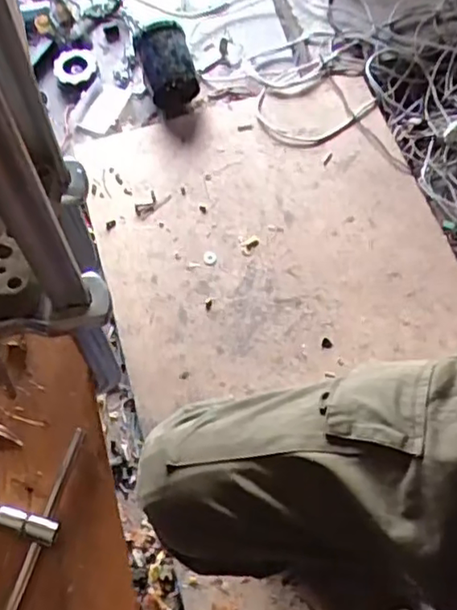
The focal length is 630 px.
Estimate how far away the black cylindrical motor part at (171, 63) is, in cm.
129.9
